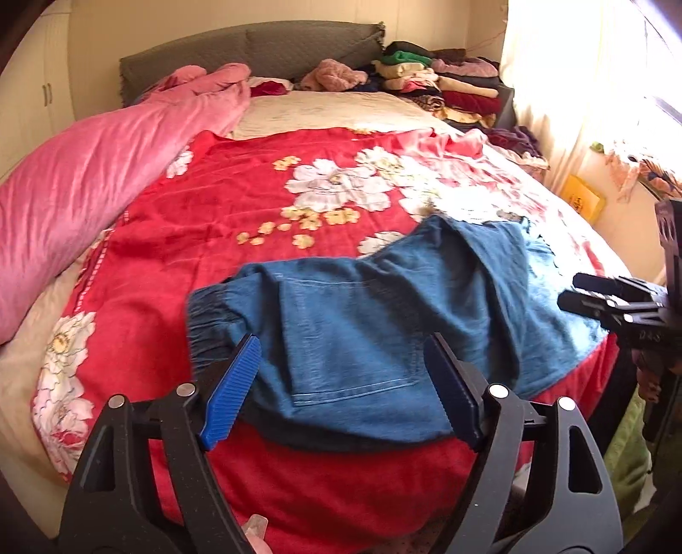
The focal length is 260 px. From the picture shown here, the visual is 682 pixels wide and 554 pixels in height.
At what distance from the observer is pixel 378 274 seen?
237 mm

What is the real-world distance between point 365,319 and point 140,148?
530mm

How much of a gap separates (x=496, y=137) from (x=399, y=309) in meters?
1.747

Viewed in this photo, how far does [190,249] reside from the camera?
293mm

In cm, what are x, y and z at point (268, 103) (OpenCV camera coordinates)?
(-36.1, -84.7, 108.9)

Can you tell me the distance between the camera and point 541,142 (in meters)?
1.286

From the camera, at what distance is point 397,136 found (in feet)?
1.717

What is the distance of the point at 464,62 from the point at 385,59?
61.6 cm

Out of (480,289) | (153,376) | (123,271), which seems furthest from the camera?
(123,271)

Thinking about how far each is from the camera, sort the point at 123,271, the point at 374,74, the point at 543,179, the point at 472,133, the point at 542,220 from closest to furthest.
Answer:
the point at 123,271
the point at 542,220
the point at 472,133
the point at 543,179
the point at 374,74

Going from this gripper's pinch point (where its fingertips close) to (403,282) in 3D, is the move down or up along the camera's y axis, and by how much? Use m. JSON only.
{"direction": "up", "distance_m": 0.026}

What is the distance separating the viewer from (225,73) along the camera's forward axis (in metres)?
1.064

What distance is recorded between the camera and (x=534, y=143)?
4.079 feet

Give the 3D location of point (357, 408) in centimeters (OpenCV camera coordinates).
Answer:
(1.1, 9.0, 15.7)

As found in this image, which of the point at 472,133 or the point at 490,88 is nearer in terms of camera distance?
the point at 472,133

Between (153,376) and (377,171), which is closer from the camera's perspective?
(153,376)

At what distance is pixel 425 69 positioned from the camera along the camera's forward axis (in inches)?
53.45

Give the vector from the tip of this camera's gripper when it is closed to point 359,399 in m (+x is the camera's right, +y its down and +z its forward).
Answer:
(0.013, 0.051, 0.033)

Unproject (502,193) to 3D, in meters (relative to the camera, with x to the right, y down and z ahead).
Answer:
(0.332, -0.163, 0.449)

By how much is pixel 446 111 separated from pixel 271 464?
1958 millimetres

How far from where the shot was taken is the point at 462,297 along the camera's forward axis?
23.1cm

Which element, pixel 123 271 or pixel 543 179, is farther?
pixel 543 179

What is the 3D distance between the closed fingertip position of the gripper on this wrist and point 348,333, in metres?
0.075

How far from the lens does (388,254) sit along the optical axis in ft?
0.878

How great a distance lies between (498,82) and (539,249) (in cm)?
199.3

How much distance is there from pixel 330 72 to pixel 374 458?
73.33 inches

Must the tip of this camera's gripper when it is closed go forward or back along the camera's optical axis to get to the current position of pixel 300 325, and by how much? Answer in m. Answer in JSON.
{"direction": "forward", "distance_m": 0.050}
